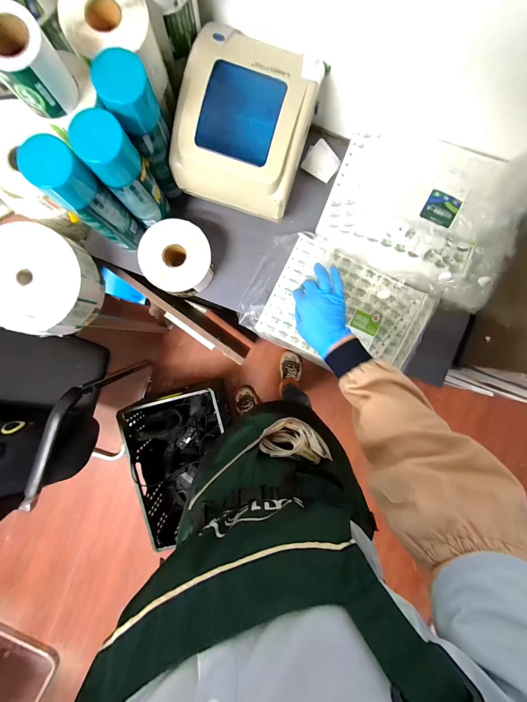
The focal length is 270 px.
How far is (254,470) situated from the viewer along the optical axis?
17.81 inches

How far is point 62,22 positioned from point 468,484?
26.83 inches

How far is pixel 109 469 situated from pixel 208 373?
706mm

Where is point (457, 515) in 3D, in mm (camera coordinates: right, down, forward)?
(172, 146, 241)

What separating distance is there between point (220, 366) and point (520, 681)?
1.337m

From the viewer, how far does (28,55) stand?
0.891 feet

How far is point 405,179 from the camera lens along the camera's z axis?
490 millimetres

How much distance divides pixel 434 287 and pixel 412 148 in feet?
0.841

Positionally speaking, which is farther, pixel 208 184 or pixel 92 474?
pixel 92 474

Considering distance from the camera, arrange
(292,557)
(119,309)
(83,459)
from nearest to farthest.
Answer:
(292,557) < (83,459) < (119,309)

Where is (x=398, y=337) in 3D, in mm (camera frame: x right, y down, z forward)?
(280, -28, 561)

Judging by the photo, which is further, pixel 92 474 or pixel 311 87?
pixel 92 474

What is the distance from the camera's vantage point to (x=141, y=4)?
1.066ft

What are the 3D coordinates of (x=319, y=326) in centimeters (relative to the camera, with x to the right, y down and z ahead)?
(9.0, -4.0, 43.6)

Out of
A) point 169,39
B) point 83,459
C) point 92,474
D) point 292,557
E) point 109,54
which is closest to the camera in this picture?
point 292,557

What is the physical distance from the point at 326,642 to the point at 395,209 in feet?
1.930

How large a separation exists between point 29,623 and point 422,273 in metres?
2.405

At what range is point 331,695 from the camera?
15.2 cm

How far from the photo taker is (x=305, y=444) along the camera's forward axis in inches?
19.09

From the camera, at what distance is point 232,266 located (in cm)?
57.5

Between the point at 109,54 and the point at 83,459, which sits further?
the point at 83,459

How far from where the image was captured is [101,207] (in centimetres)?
40.6

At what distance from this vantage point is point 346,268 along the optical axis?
1.820ft
